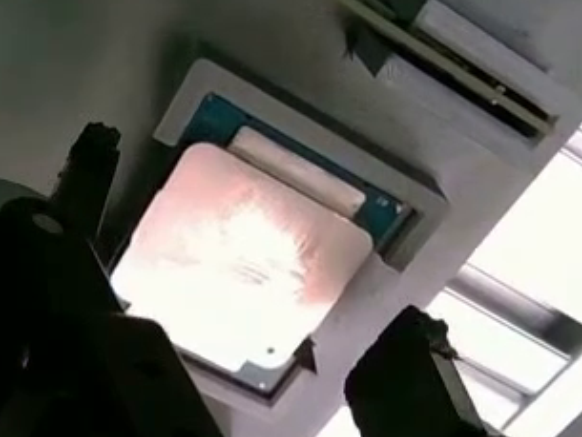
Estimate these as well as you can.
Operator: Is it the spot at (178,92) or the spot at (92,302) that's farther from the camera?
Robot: the spot at (178,92)
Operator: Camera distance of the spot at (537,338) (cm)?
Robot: ~19.4 cm
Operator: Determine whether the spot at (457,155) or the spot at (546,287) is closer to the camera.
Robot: the spot at (457,155)
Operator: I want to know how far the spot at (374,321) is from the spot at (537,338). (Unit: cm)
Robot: ~4.4 cm
